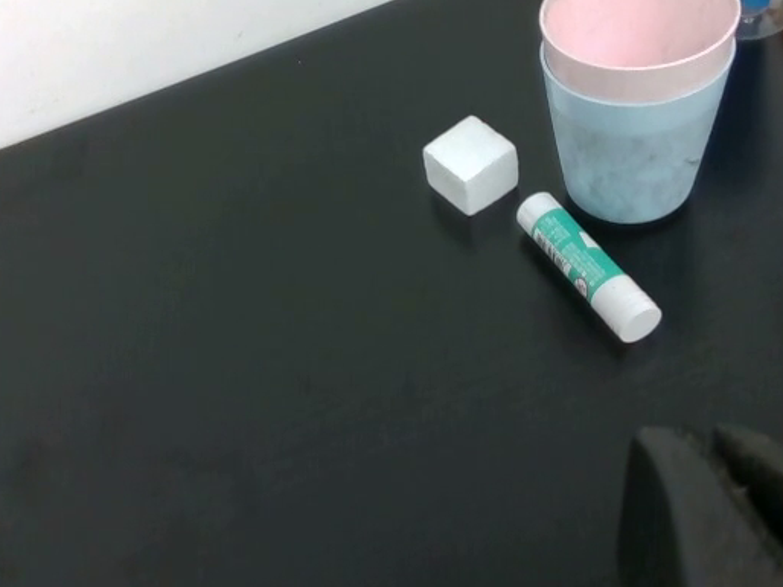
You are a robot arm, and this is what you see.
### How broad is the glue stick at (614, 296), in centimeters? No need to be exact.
2 cm

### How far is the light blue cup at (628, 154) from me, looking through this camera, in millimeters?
410 mm

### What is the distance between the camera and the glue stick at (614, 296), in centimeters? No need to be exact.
40 cm

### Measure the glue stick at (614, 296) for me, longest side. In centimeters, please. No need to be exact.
9 cm

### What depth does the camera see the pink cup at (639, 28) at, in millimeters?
425 mm

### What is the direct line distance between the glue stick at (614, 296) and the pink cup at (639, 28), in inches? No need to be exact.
5 in

